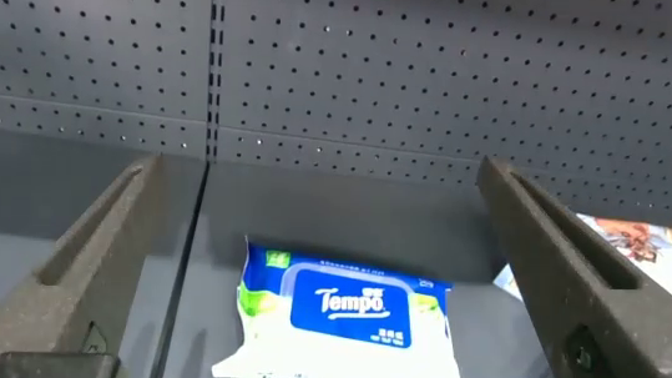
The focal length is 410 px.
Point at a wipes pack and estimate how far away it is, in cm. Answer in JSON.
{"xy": [344, 322], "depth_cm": 31.8}
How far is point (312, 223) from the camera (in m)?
0.467
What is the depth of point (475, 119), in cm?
48.7
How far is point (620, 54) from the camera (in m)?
0.429
